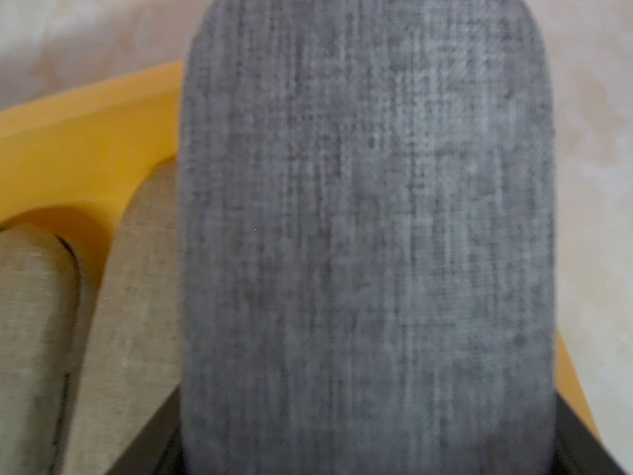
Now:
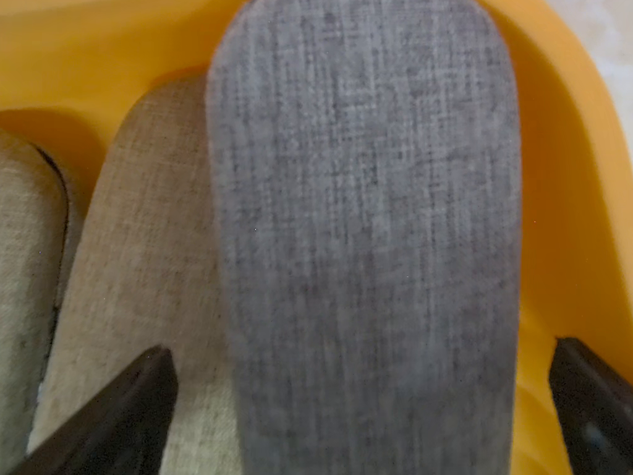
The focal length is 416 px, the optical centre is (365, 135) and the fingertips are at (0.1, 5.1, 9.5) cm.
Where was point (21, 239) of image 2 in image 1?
[41, 311]
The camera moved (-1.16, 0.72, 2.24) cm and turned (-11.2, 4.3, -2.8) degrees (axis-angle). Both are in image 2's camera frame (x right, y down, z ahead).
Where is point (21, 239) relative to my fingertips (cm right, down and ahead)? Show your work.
In image 1: (41, 311)
Lens distortion: small, but non-square pixels can throw off triangulation
Depth: about 12.2 cm
Right of the camera: about -10.1 cm
Down from the camera: about 2.9 cm
From the fingertips = (right, down, depth) - fingertips = (-10.1, 2.9, 12.2) - (0.1, 5.1, 9.5) = (-10.2, -2.2, 2.7) cm
Between the fingers? no
